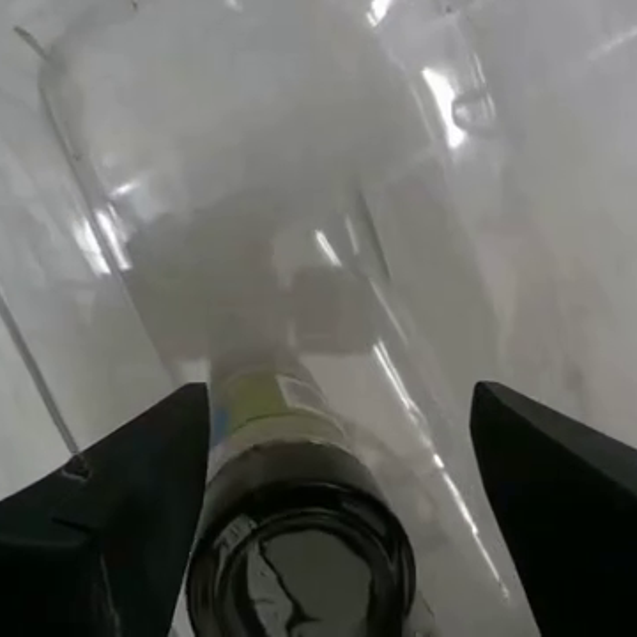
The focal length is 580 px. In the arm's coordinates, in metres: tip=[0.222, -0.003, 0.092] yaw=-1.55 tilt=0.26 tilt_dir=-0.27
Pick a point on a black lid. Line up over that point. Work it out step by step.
Black lid: at (299, 567)
Going straight down, the gripper lands at: (307, 335)
Offset right in the picture ≈ -0.012 m
Offset up in the picture ≈ -0.026 m
Picture right, in the arm's axes = (cos(yaw), sin(yaw)) = (cos(-1.55), sin(-1.55)) = (0.021, -1.000)
Picture up, in the arm's axes = (-sin(yaw), cos(yaw)) = (1.000, 0.021)
Move = offset right · picture right + offset up · picture up = -0.012 · (0.021, -1.000) + (-0.026) · (1.000, 0.021) = (-0.026, 0.011) m
New position = tip + move = (0.222, -0.003) + (-0.026, 0.011) = (0.196, 0.008) m
Length of the move = √((-0.026)² + 0.011²) = 0.028 m
Already lined up (within 0.02 m)? 0.028 ≥ 0.02, so no
